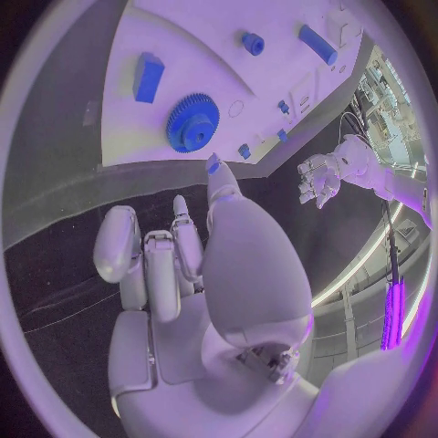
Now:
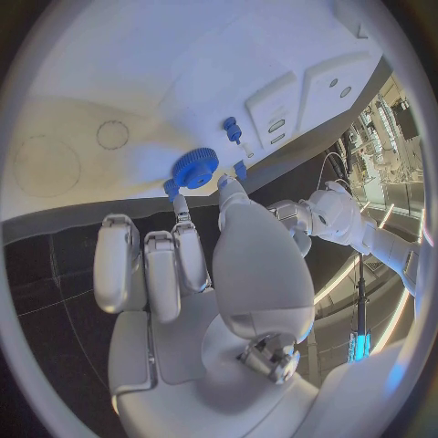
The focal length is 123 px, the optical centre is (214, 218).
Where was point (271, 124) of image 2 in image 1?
[301, 100]
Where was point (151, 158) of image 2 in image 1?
[243, 125]
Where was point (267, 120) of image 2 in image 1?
[300, 98]
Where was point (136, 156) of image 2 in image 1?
[237, 122]
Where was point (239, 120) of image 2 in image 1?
[285, 101]
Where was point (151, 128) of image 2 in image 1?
[251, 106]
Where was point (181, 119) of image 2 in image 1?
[263, 102]
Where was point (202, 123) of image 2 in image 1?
[270, 104]
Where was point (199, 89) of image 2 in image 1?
[273, 88]
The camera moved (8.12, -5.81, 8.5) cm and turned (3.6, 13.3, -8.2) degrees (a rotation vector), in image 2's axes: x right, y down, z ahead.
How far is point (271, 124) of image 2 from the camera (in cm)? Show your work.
Match in image 1: (301, 100)
Lens distortion: too large to triangulate
Depth ~ 12.0 cm
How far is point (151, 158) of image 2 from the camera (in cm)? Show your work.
Match in image 1: (243, 125)
Lens distortion: too large to triangulate
Depth ~ 10.5 cm
